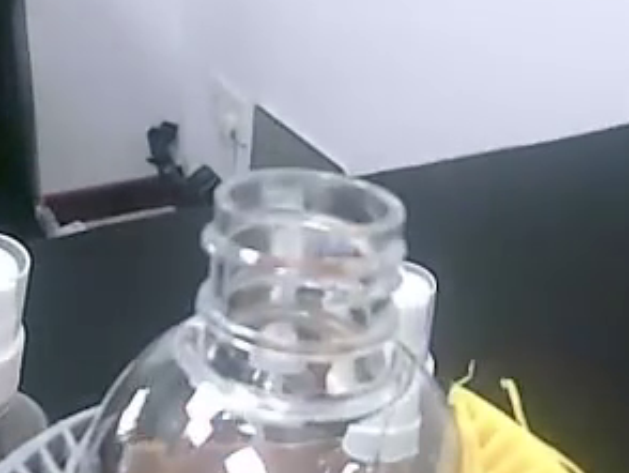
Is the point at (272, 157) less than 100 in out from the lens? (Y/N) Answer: Y
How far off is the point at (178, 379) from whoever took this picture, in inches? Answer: 4.0 in
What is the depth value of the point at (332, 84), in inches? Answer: 56.3 in
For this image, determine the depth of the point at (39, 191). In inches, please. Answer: 82.4 in
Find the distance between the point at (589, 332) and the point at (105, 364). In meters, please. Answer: 0.239 m
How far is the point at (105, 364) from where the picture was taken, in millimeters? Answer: 439 mm
